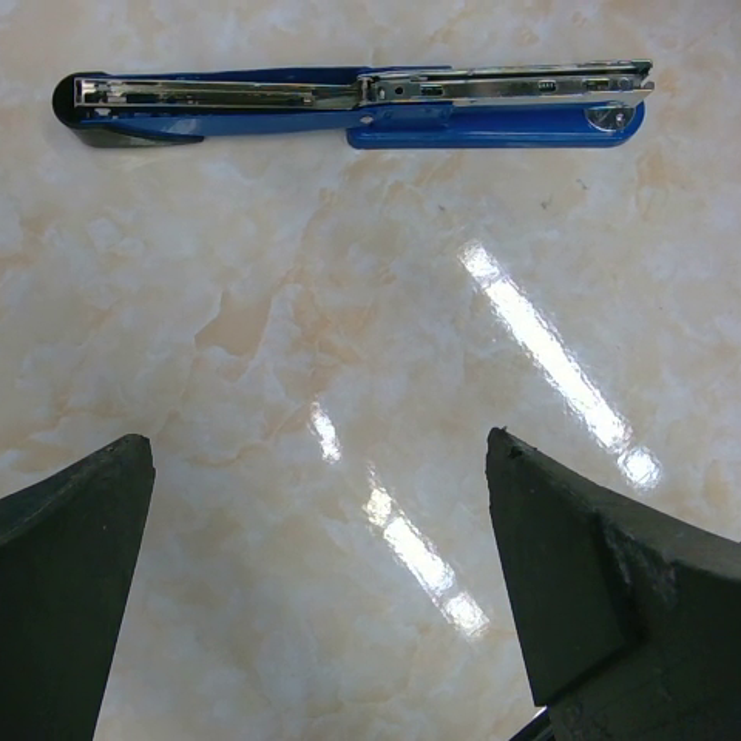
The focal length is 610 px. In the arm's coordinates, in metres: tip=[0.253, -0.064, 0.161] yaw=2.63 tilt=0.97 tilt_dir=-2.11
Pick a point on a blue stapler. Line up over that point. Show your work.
Blue stapler: pixel (545, 104)
Where the gripper would land: (310, 441)
Gap right in the picture ≈ 0.114 m
Gap up in the picture ≈ 0.160 m
Picture right, in the arm's axes = (cos(yaw), sin(yaw)) = (cos(2.63), sin(2.63)) = (-0.872, 0.490)
Picture up, in the arm's axes = (-sin(yaw), cos(yaw)) = (-0.490, -0.872)
Move = gap right × picture right + gap up × picture up = 0.114 × (-0.872, 0.490) + 0.160 × (-0.490, -0.872) = (-0.178, -0.084) m
Goal = tip + move = (0.253, -0.064) + (-0.178, -0.084) = (0.075, -0.148) m
Length of the move = √((-0.178)² + (-0.084)²) = 0.197 m
Lined up before moving (within 0.02 m)? 0.197 ≥ 0.02, so no
